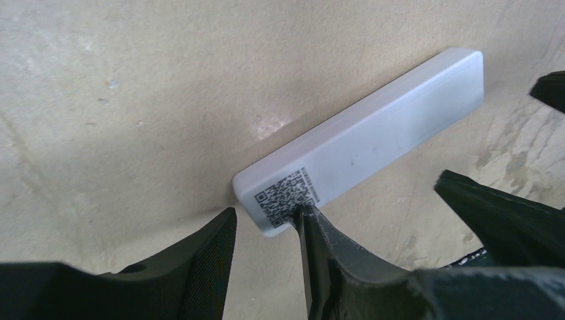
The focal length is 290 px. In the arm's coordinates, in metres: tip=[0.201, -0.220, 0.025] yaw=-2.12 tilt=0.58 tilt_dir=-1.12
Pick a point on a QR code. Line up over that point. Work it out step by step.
QR code: at (291, 193)
Spot straight below the gripper: (271, 209)
Error right in the picture ≈ 0.009 m
Error up in the picture ≈ 0.010 m
Picture right, in the arm's axes = (cos(yaw), sin(yaw)) = (cos(-2.12), sin(-2.12)) = (-0.522, -0.853)
Picture up, in the arm's axes = (-sin(yaw), cos(yaw)) = (0.853, -0.522)
Move = error right × picture right + error up × picture up = 0.009 × (-0.522, -0.853) + 0.010 × (0.853, -0.522) = (0.004, -0.013) m
Goal = tip + move = (0.201, -0.220) + (0.004, -0.013) = (0.205, -0.233) m
Length of the move = √(0.004² + (-0.013)²) = 0.014 m
Lined up before the move (within 0.02 m)? 0.014 < 0.02, so yes
